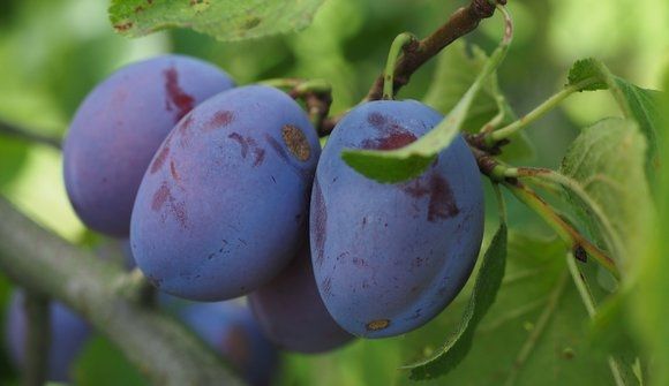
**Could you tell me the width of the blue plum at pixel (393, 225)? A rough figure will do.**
3 cm

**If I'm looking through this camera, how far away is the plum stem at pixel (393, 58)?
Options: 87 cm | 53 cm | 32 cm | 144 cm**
32 cm

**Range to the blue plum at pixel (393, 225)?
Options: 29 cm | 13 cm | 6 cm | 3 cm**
29 cm

